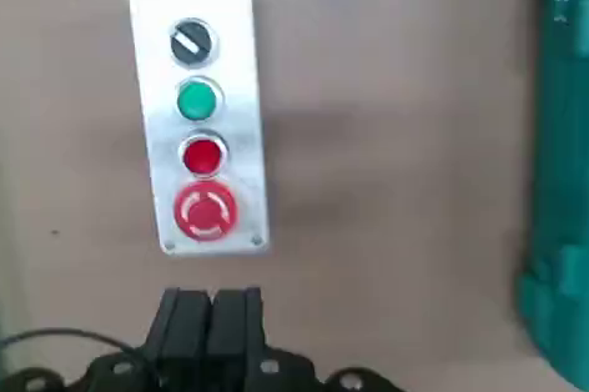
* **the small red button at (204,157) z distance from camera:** 11.4 inches.
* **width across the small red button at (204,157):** 0.9 inches.
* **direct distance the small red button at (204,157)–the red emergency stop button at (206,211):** 1.3 inches.
